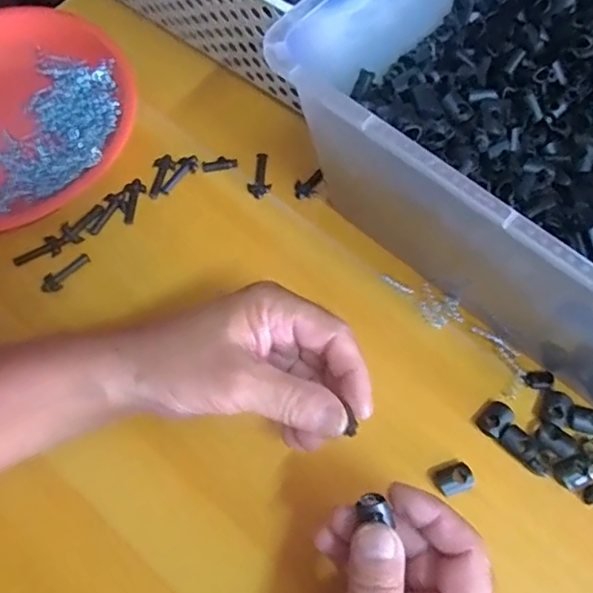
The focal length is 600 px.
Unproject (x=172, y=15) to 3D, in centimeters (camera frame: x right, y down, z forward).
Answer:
(-9.4, -21.2, 44.9)

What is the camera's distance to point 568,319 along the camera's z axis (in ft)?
1.159

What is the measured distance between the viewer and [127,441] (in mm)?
346

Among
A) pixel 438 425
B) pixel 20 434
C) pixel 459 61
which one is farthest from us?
pixel 459 61

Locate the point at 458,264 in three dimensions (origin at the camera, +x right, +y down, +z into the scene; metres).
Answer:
(0.101, -0.020, 0.371)

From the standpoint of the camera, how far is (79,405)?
31.6cm

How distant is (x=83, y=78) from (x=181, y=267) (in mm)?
166

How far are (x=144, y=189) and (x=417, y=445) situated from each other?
255mm

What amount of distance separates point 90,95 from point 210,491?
295mm

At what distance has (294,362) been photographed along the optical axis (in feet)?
1.119

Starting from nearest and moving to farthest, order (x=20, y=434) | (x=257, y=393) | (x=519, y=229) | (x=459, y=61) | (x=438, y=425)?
(x=519, y=229)
(x=257, y=393)
(x=20, y=434)
(x=438, y=425)
(x=459, y=61)

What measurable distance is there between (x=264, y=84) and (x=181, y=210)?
4.47 inches

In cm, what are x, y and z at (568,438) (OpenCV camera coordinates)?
(15.8, 8.2, 34.6)

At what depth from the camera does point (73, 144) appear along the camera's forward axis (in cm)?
42.9

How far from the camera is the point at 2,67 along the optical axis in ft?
1.550

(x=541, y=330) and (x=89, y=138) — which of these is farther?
(x=89, y=138)

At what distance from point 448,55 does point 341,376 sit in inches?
9.34

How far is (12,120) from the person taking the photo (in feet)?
1.575

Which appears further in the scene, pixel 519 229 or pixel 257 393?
pixel 257 393

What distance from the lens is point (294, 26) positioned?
0.972 ft

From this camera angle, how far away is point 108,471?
0.345 meters

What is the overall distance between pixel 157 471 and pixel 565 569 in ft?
0.764

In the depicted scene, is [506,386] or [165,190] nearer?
[506,386]
